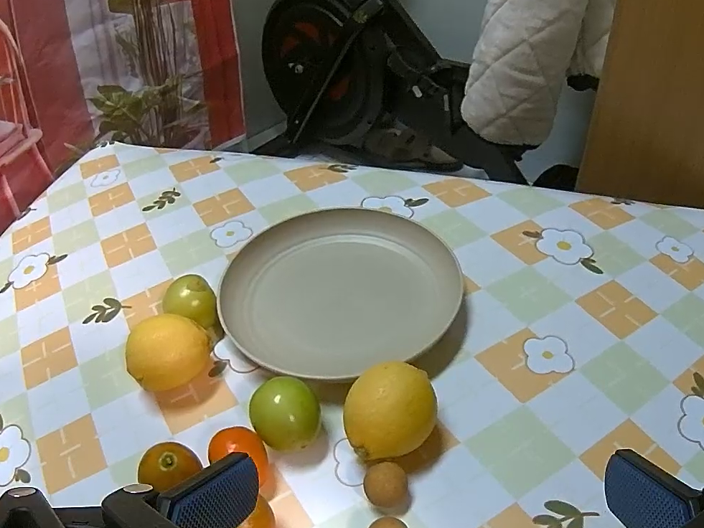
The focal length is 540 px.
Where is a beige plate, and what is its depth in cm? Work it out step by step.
Location: (334, 293)
Edges: (224, 330), (453, 255)
Size in pixels = √((453 − 224)² + (330 − 255)²) = 241 px
True size ≈ 19.9 cm
Distance = focal length × true size / size in pixels = 540 × 19.9 / 241 = 44.6 cm
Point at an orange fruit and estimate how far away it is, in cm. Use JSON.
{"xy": [246, 435], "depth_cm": 31.9}
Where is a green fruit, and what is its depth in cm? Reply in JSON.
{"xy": [282, 409], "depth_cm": 32.7}
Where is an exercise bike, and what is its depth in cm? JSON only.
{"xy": [349, 66], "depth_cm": 123.8}
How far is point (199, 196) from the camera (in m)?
0.545
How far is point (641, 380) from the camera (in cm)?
40.0
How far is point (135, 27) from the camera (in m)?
0.850
